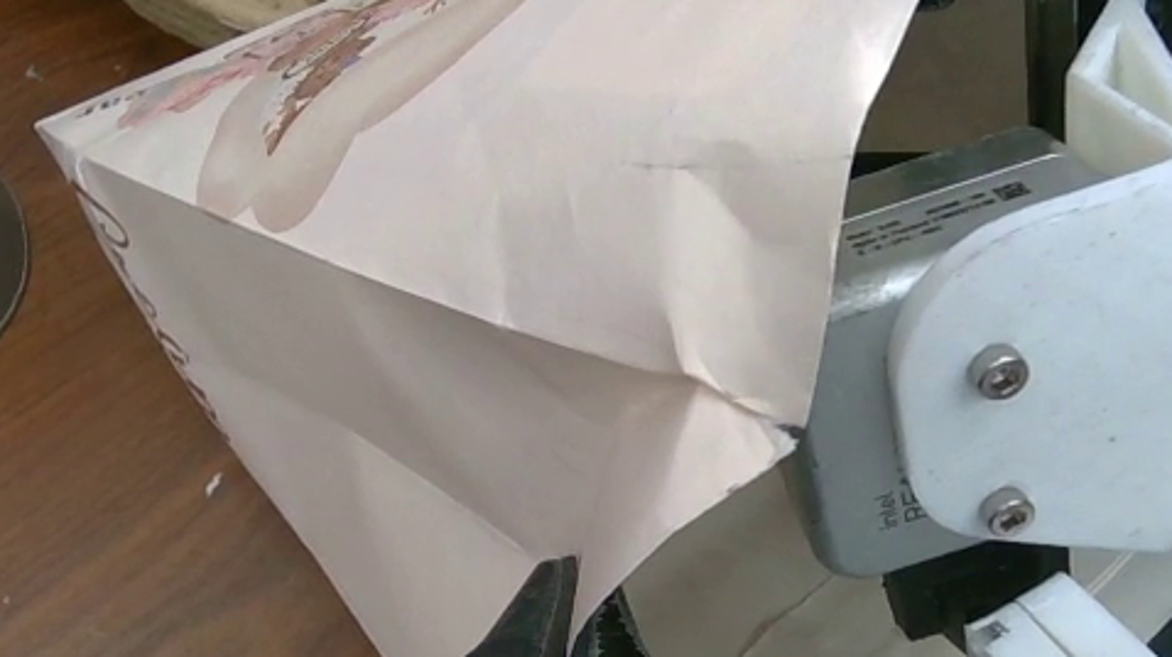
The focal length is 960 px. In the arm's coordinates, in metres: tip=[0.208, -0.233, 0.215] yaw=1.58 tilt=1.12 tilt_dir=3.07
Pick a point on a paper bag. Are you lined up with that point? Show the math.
Paper bag: pixel (471, 236)
Going straight down, the gripper lands at: (502, 647)
Gap right in the picture ≈ -0.019 m
Gap up in the picture ≈ 0.045 m
Picture right, in the arm's axes = (cos(yaw), sin(yaw)) = (cos(1.58), sin(1.58)) = (-0.009, 1.000)
Picture up, in the arm's axes = (-sin(yaw), cos(yaw)) = (-1.000, -0.009)
Move = gap right * picture right + gap up * picture up = -0.019 * (-0.009, 1.000) + 0.045 * (-1.000, -0.009) = (-0.045, -0.019) m
Goal = tip + move = (0.208, -0.233) + (-0.045, -0.019) = (0.163, -0.252) m
Length of the move = sqrt((-0.045)^2 + (-0.019)^2) = 0.049 m
Lined up (within 0.02 m)? 0.049 >= 0.02, so no
